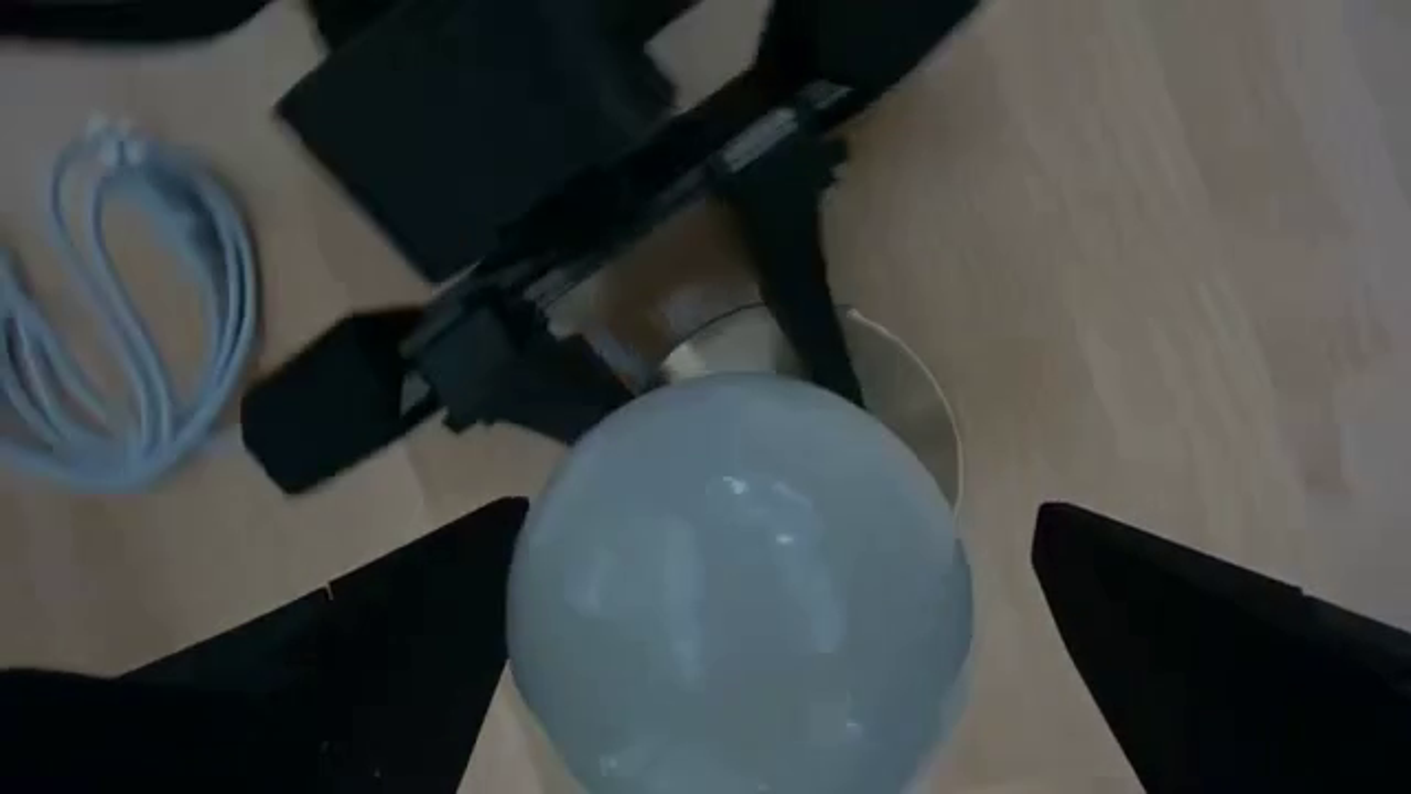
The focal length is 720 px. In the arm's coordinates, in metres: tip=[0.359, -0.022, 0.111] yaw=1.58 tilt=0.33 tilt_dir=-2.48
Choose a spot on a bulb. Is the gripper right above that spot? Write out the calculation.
Bulb: pixel (737, 585)
Spot straight below the gripper: (779, 522)
Error right in the image ≈ -0.002 m
Error up in the image ≈ -0.001 m
Image right, in the arm's axes = (cos(yaw), sin(yaw)) = (cos(1.58), sin(1.58)) = (-0.009, 1.000)
Image up, in the arm's axes = (-sin(yaw), cos(yaw)) = (-1.000, -0.009)
Move = error right · image right + error up · image up = -0.002 · (-0.009, 1.000) + (-0.001) · (-1.000, -0.009) = (0.001, -0.002) m
Goal = tip + move = (0.359, -0.022) + (0.001, -0.002) = (0.360, -0.024) m
Distance to move = √(0.001² + (-0.002)²) = 0.002 m
Lined up (within 0.02 m)? 0.002 < 0.02, so yes
